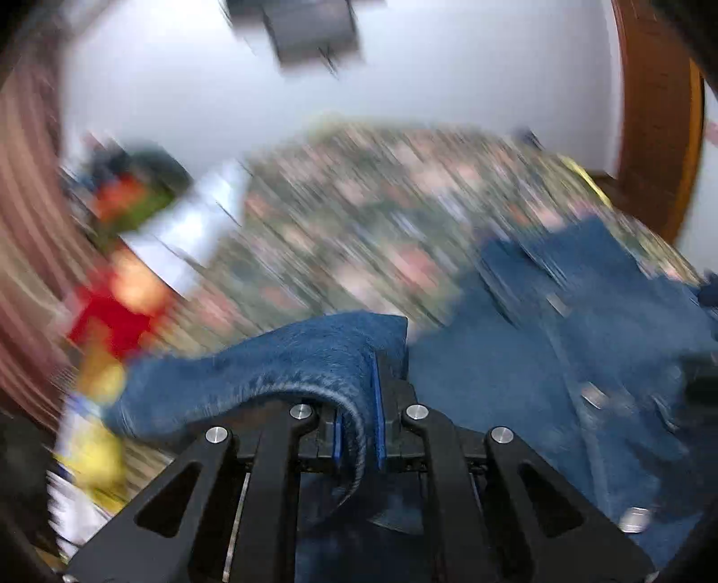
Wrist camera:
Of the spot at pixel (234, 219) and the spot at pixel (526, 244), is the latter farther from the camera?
nope
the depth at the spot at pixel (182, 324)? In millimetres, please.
310 mm
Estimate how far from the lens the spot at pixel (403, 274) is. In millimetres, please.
323 mm
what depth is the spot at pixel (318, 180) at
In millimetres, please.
573 mm
